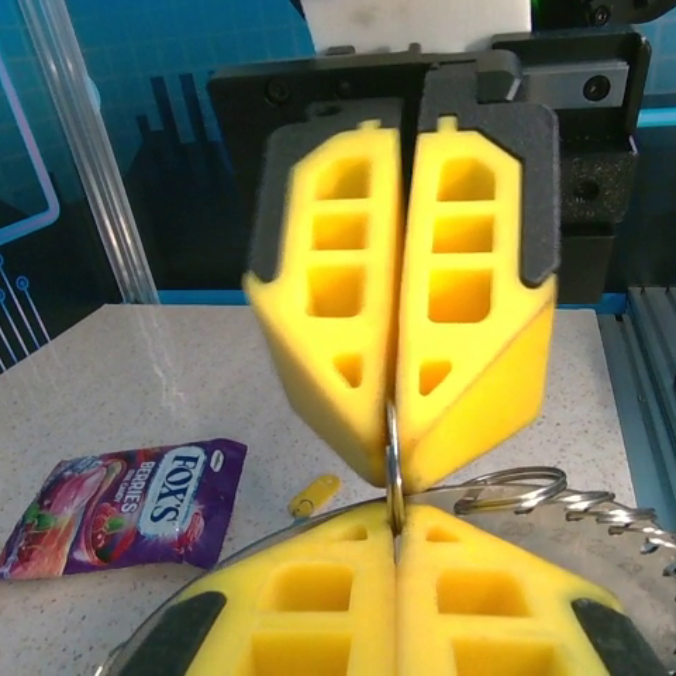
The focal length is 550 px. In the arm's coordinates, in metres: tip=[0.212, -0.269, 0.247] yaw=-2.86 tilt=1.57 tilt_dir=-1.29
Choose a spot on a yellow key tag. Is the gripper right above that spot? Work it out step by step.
Yellow key tag: at (314, 493)
Where the gripper would land: (397, 538)
Gap right in the picture: about -0.091 m
Gap up in the picture: about 0.261 m
Picture right, in the arm's axes = (cos(yaw), sin(yaw)) = (cos(-2.86), sin(-2.86)) = (-0.961, -0.278)
Picture up, in the arm's axes = (-sin(yaw), cos(yaw)) = (0.278, -0.961)
Move = gap right * picture right + gap up * picture up = -0.091 * (-0.961, -0.278) + 0.261 * (0.278, -0.961) = (0.160, -0.226) m
Target = tip + move = (0.212, -0.269) + (0.160, -0.226) = (0.372, -0.495) m
Distance to move = sqrt(0.160^2 + (-0.226)^2) = 0.277 m
Lined up (within 0.02 m)? 0.277 >= 0.02, so no
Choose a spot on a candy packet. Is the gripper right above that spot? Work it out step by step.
Candy packet: at (107, 507)
Where the gripper would land: (397, 538)
Gap right in the picture: about -0.235 m
Gap up in the picture: about 0.226 m
Picture right, in the arm's axes = (cos(yaw), sin(yaw)) = (cos(-2.86), sin(-2.86)) = (-0.961, -0.278)
Picture up, in the arm's axes = (-sin(yaw), cos(yaw)) = (0.278, -0.961)
Move = gap right * picture right + gap up * picture up = -0.235 * (-0.961, -0.278) + 0.226 * (0.278, -0.961) = (0.289, -0.152) m
Target = tip + move = (0.212, -0.269) + (0.289, -0.152) = (0.501, -0.421) m
Distance to move = sqrt(0.289^2 + (-0.152)^2) = 0.327 m
Lined up (within 0.02 m)? 0.327 >= 0.02, so no
